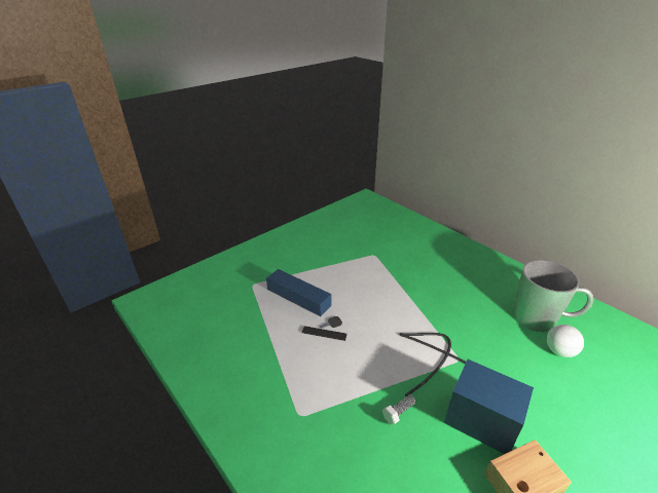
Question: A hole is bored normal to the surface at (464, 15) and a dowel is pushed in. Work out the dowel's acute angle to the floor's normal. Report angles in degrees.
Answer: 90 degrees

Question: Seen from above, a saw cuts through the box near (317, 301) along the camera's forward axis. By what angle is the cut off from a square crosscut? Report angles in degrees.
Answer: 35 degrees

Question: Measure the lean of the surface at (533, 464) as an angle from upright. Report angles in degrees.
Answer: 90 degrees

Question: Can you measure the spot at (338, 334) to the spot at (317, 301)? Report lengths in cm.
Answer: 7.7cm

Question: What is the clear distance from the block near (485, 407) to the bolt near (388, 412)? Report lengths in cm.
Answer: 4.8cm

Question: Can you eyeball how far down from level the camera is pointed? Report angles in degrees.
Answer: 35 degrees

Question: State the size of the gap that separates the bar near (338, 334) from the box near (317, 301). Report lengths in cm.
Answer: 3.4cm

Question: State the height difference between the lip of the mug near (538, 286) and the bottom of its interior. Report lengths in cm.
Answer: 10.4cm

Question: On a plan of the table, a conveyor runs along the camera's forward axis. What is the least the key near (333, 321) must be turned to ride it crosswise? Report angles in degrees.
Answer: 26 degrees

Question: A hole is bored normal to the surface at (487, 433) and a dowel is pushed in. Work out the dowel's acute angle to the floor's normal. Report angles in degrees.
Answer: 90 degrees

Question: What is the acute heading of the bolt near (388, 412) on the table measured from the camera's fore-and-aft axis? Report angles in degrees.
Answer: 54 degrees

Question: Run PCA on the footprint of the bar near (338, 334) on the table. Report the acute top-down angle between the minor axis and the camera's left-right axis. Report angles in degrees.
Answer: 76 degrees

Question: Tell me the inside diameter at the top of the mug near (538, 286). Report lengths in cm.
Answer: 8.8cm

